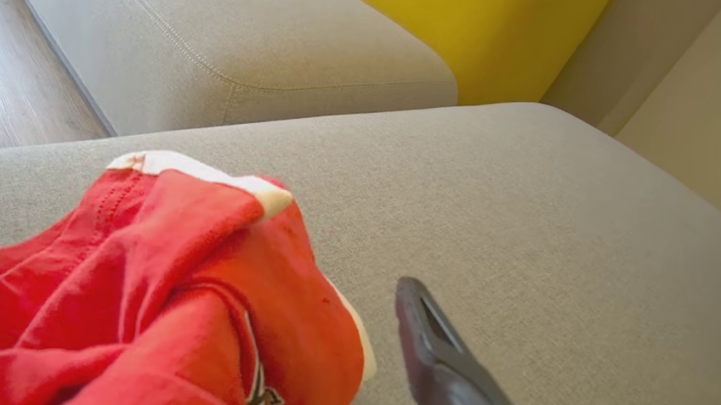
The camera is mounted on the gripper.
* **measured depth of point (695, 104):** 109.0cm.
* **deeper of point (13, 208) and point (48, 70):** Point (48, 70).
* **depth at point (275, 142):** 36.4cm.
* **estimated depth of point (2, 215):** 22.3cm.
* **point (350, 222) vs point (450, 149) farther:** Point (450, 149).
